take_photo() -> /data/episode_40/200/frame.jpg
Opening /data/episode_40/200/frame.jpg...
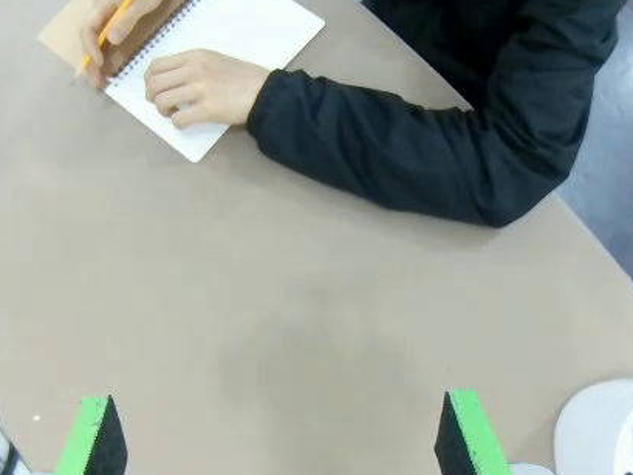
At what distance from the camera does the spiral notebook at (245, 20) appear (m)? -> 0.590 meters
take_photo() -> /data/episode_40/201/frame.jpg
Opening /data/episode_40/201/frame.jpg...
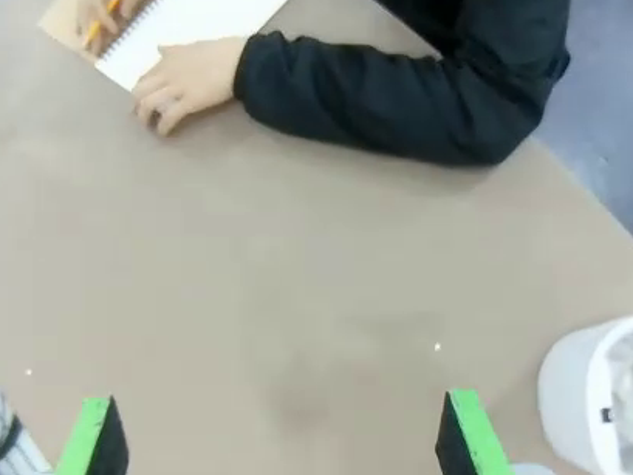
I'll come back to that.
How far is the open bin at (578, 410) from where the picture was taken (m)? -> 0.377 meters
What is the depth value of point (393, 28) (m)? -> 0.583 meters
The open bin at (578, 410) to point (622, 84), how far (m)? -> 1.451 meters
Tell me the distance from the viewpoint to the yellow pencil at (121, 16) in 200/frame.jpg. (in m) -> 0.529 meters
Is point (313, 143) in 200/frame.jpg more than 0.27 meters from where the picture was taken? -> yes
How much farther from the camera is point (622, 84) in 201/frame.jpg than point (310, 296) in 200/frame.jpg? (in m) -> 0.954 meters
